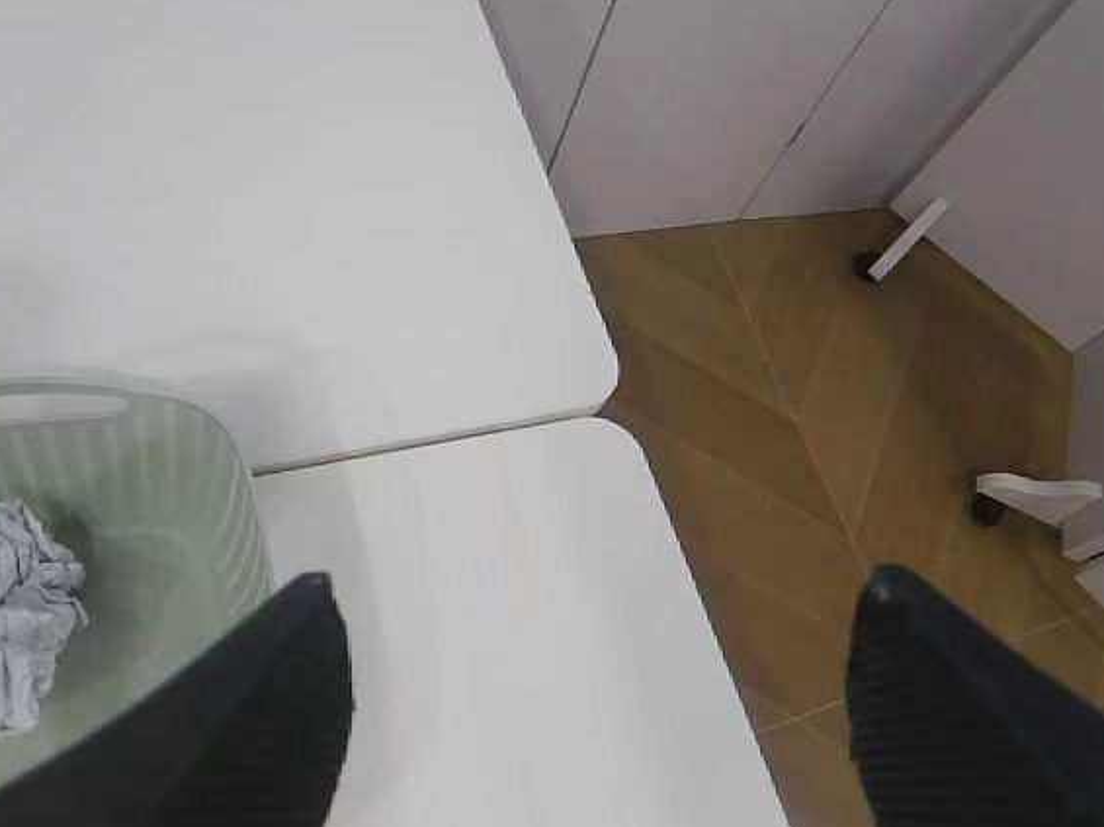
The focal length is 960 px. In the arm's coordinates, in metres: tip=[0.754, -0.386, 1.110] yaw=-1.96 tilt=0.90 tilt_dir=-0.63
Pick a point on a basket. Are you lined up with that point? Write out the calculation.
Basket: at (135, 479)
Going straight down, the gripper lands at: (360, 776)
Error right in the image ≈ -0.104 m
Error up in the image ≈ 0.114 m
Image right, in the arm's axes = (cos(yaw), sin(yaw)) = (cos(-1.96), sin(-1.96)) = (-0.379, -0.925)
Image up, in the arm's axes = (-sin(yaw), cos(yaw)) = (0.925, -0.379)
Move = error right · image right + error up · image up = -0.104 · (-0.379, -0.925) + 0.114 · (0.925, -0.379) = (0.145, 0.053) m
Goal = tip + move = (0.754, -0.386) + (0.145, 0.053) = (0.899, -0.333) m
Distance to move = √(0.145² + 0.053²) = 0.154 m
Lined up (within 0.02 m)? 0.154 ≥ 0.02, so no
